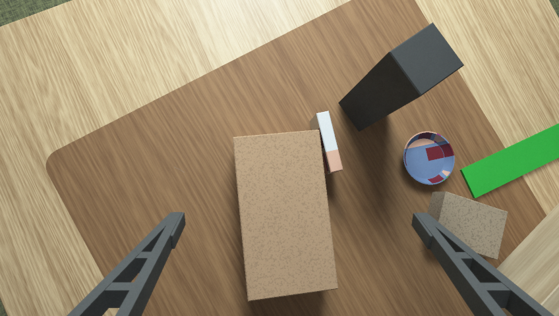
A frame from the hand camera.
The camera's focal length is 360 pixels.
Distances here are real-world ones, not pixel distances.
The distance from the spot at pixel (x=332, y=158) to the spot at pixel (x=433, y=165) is 0.12 m.
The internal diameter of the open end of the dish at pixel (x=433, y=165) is 0.05 m.
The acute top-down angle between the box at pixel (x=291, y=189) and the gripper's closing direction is 84°.
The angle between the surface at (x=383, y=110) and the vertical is 0°.
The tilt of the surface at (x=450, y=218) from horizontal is 0°.
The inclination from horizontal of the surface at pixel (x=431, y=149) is 0°.
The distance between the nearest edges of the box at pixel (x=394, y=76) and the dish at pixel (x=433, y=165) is 0.03 m.
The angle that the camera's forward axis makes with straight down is 9°.
